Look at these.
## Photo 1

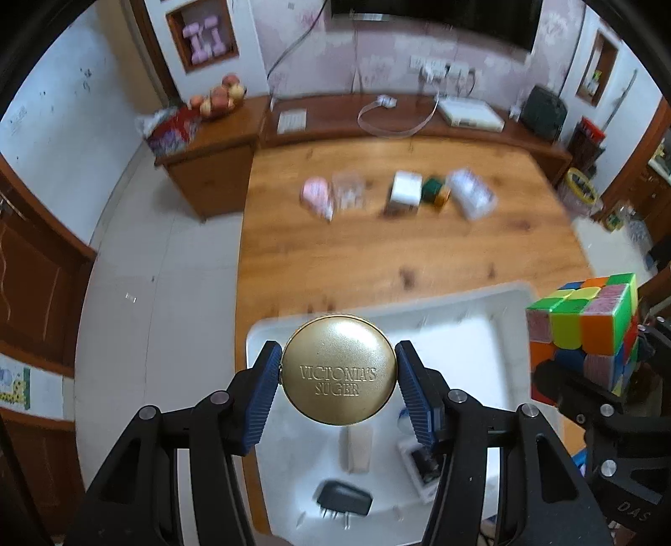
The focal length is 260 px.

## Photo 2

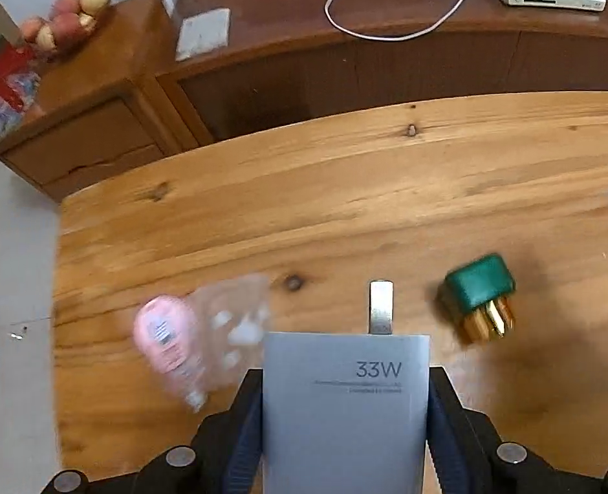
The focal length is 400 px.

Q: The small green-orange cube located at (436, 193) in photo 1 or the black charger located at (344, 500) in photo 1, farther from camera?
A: small green-orange cube
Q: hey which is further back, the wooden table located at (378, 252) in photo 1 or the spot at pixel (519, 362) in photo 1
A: wooden table located at (378, 252) in photo 1
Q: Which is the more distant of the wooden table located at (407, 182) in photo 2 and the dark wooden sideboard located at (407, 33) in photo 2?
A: dark wooden sideboard
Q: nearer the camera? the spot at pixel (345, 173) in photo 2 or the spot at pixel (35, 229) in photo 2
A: spot at pixel (345, 173) in photo 2
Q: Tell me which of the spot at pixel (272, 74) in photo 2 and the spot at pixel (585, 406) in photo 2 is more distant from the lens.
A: spot at pixel (272, 74) in photo 2
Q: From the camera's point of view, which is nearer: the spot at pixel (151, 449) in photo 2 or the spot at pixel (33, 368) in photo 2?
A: spot at pixel (151, 449) in photo 2
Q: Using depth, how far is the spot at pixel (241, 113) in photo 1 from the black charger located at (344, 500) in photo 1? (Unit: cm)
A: 122.0
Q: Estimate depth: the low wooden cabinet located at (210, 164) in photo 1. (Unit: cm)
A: 87.9
